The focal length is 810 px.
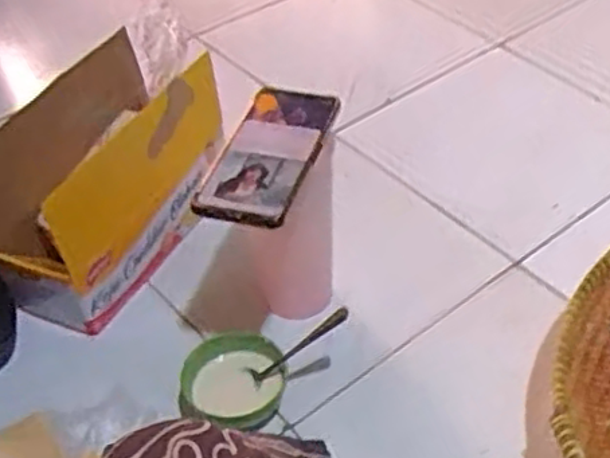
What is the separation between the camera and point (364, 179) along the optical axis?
92.4 cm

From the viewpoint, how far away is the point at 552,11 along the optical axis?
1203mm

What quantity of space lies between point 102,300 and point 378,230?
0.950 feet

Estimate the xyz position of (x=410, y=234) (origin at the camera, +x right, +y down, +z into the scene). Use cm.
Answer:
(11.5, 0.7, 87.4)

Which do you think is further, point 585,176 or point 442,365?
point 585,176

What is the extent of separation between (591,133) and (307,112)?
469 mm

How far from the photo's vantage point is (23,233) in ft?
2.831

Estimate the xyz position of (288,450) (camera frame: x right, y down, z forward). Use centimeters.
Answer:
(-1.2, 16.2, 58.5)

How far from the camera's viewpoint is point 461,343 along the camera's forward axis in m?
0.782

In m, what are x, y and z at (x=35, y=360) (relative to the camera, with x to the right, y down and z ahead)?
(-0.254, 0.127, 0.793)

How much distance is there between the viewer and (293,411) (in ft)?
2.433

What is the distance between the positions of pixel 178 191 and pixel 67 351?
0.641 feet

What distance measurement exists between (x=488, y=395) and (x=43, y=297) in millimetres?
437

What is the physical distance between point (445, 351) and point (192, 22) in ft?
2.312

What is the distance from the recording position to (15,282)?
809 mm

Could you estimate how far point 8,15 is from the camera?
4.943 ft

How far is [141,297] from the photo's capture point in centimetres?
83.9

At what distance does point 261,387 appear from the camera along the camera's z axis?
2.376 ft

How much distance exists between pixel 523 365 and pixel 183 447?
373 millimetres
